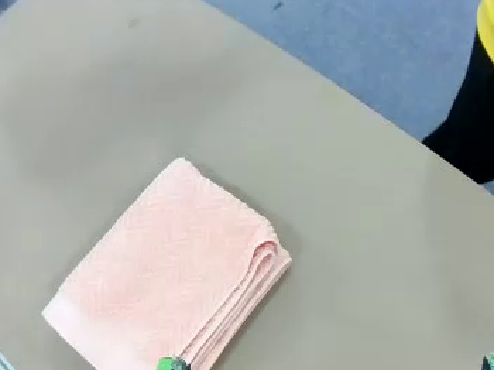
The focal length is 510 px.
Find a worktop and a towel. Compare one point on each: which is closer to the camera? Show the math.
Worktop: pixel (428, 300), depth: about 64.8 cm
Towel: pixel (171, 276), depth: about 57.9 cm
Depths: 57.9 < 64.8
Closer: towel
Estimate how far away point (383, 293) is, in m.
0.65
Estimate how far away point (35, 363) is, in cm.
59.2
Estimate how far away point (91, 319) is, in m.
0.55
